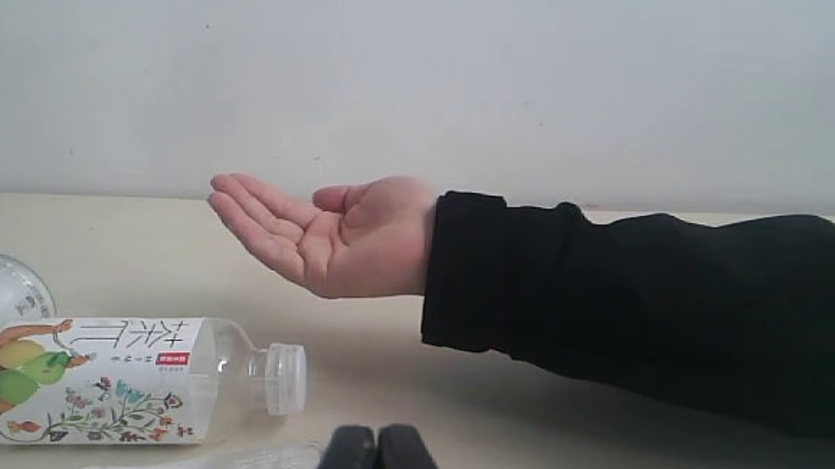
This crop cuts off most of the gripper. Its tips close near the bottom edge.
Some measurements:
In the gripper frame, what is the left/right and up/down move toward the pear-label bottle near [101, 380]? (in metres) left by 0.138 / down by 0.107
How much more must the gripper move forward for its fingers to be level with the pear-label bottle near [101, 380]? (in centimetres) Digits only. 23.0
